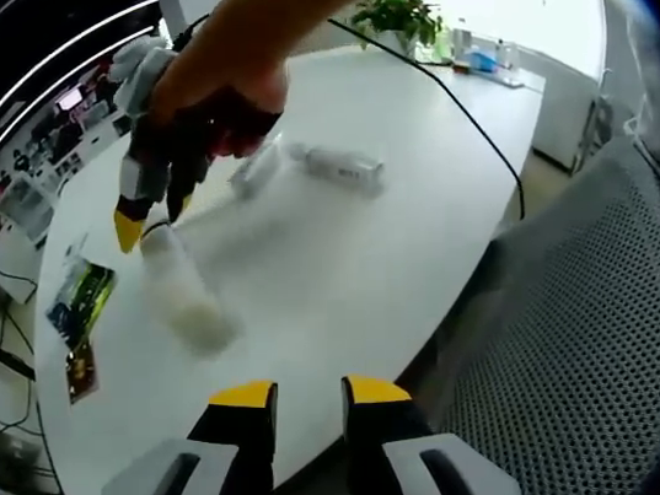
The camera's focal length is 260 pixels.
(1) Which is at less depth: the point at (494, 79) or the point at (300, 453)? Tell me briefly.
Solution: The point at (300, 453), by the look of it.
(2) Next: the point at (145, 419) or the point at (354, 386), which is closer to the camera? Answer in a sentence.
Solution: The nearer one is the point at (354, 386).
(3) what is distance of the point at (310, 479) to the camera
I need it in inches. Tell me briefly.
Solution: Depth: 4.3 in.
(4) Give the depth of the point at (472, 267) relative to the camera. I need it in inches. Tell me briefly.
Solution: 7.6 in, roughly.
(5) Need depth of the point at (476, 168) from the camera. I need it in inches. Tell me briefly.
Solution: Around 11.1 in.
